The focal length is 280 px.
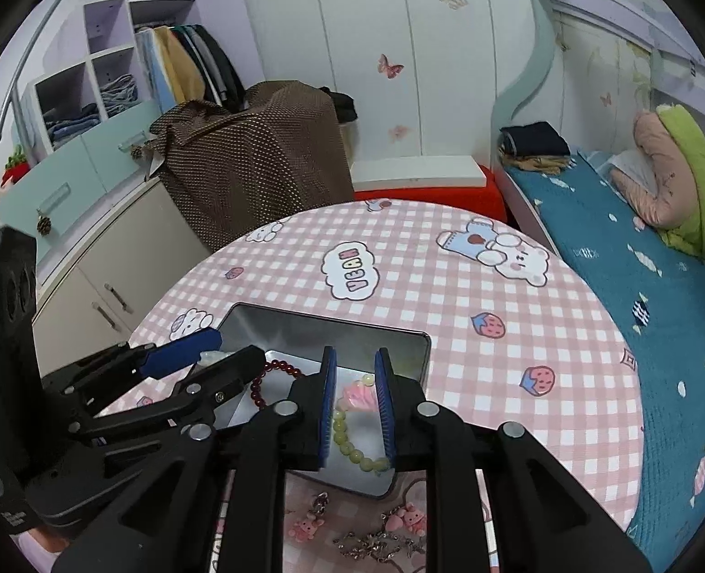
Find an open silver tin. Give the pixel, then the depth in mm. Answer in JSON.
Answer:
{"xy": [306, 327], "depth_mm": 187}

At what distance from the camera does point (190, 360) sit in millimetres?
147

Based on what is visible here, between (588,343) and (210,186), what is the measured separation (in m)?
0.967

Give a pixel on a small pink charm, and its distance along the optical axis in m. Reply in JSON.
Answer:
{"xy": [355, 395], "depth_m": 0.194}

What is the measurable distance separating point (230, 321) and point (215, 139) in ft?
2.341

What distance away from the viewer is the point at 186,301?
321 millimetres

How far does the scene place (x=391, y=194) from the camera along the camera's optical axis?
1189 millimetres

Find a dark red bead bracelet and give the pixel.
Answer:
[257, 381]

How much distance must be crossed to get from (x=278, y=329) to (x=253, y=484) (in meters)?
0.163

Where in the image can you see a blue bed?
[624, 245]

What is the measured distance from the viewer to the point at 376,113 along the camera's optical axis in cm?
120.2

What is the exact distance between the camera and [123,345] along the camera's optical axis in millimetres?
130

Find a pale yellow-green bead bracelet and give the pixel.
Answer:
(344,442)

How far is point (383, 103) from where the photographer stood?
1.159 m

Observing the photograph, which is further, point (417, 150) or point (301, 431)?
point (417, 150)

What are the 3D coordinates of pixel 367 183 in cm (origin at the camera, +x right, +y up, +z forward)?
(6.5, 45.9, 119.7)

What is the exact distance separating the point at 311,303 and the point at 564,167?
1.378 metres

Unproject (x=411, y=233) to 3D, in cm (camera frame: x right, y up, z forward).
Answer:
(7.1, 6.4, 33.0)

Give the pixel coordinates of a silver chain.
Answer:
(373, 545)

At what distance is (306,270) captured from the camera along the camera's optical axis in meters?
0.318

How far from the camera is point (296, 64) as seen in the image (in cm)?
104.0

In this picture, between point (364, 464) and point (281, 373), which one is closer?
point (364, 464)

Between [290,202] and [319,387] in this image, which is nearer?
[319,387]
